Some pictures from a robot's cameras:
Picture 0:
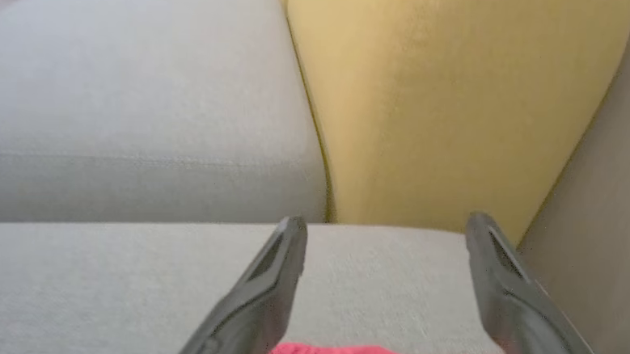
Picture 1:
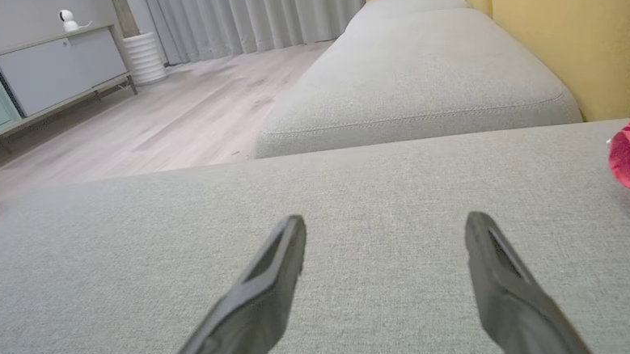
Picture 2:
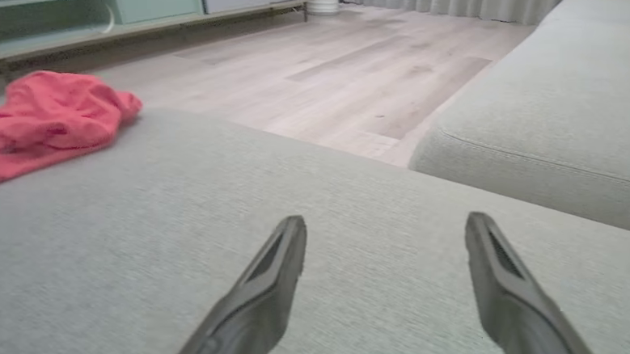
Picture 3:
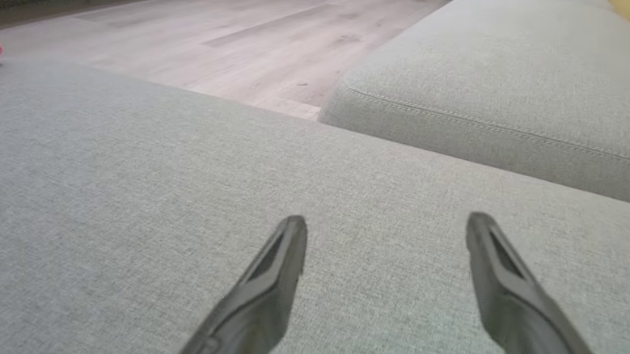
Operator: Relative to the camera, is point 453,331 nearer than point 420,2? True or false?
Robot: True.
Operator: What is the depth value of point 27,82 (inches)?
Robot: Roughly 16.0 inches.
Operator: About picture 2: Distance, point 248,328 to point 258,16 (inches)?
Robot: Roughly 135.3 inches.
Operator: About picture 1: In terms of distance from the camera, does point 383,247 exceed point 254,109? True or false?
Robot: False.
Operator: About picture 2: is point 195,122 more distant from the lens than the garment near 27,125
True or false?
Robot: True.
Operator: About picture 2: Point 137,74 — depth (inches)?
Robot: Maybe 77.5 inches.
